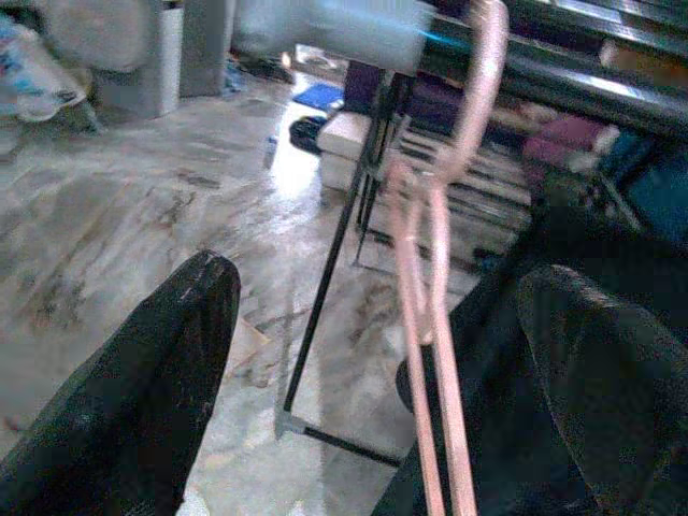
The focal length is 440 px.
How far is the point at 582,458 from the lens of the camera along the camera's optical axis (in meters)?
0.078

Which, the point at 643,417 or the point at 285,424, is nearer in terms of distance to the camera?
the point at 643,417

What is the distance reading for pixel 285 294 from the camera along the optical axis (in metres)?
1.125

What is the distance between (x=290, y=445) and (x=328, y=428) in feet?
0.277

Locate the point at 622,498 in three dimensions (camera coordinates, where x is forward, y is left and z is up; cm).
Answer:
(6.8, -4.4, -3.8)

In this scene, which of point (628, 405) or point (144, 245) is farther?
point (144, 245)

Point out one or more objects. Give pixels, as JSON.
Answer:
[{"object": "pink hanger", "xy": [435, 278]}]

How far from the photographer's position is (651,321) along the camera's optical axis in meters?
0.071

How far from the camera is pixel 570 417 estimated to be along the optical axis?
0.268 feet

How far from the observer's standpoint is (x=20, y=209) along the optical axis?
1.150m

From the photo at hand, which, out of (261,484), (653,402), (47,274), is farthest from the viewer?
(47,274)

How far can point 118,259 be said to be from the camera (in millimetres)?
1091

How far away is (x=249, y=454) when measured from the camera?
0.801m

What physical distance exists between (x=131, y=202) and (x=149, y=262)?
0.273 m

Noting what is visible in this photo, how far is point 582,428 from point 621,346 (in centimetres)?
1.9

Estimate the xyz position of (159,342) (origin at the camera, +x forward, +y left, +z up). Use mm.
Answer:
(65, 28, -13)

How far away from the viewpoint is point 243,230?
128.9 cm

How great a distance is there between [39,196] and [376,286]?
0.973 meters
